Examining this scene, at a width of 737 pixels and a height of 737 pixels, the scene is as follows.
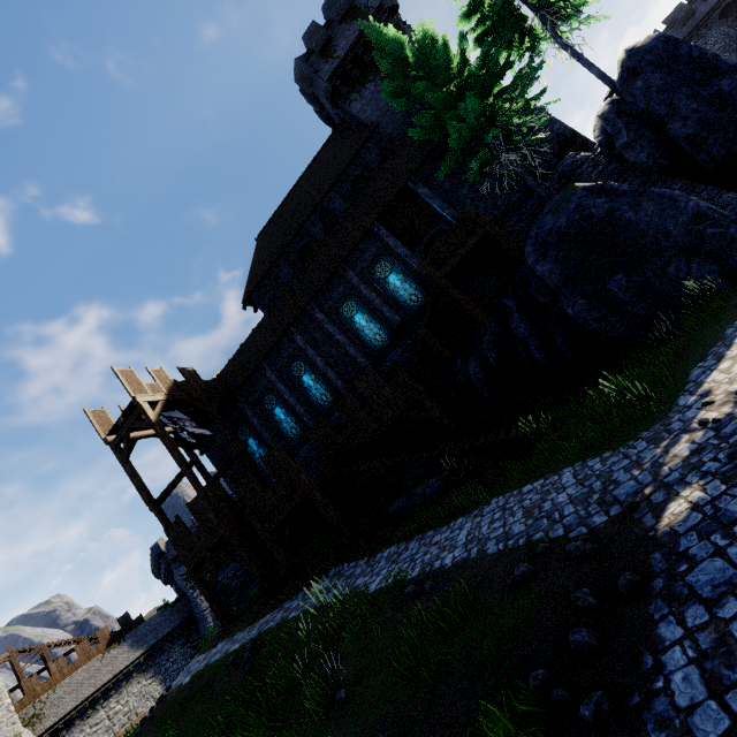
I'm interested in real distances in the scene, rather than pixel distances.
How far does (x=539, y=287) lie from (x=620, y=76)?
866 centimetres

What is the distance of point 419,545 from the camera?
10.5 meters

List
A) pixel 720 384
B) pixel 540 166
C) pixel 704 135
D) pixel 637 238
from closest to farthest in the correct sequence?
pixel 720 384 → pixel 637 238 → pixel 704 135 → pixel 540 166

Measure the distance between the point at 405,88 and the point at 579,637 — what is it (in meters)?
20.9

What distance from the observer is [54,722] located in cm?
3275

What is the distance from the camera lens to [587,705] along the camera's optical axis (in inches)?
134

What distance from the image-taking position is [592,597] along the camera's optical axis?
15.2 ft

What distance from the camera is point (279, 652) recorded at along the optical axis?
9.98m

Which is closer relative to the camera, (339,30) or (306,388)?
(306,388)

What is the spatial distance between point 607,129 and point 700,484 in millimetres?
16780

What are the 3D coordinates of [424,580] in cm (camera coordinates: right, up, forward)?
(123, -467, 810)

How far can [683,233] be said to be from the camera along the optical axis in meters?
12.1

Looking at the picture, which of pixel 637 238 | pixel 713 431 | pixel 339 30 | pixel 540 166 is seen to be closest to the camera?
pixel 713 431

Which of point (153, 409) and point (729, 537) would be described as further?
point (153, 409)

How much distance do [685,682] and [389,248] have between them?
20390 mm

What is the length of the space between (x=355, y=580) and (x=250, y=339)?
61.8 ft

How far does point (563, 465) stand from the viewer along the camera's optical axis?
909 centimetres

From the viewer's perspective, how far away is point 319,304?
2262 cm

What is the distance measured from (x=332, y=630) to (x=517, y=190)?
1994 cm

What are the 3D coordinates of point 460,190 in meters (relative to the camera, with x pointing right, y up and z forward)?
(4.88, 9.48, 19.64)

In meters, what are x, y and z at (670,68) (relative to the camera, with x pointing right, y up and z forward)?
(11.72, 11.63, 14.29)

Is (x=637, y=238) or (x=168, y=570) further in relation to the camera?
(x=168, y=570)

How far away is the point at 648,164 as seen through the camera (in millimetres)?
14992
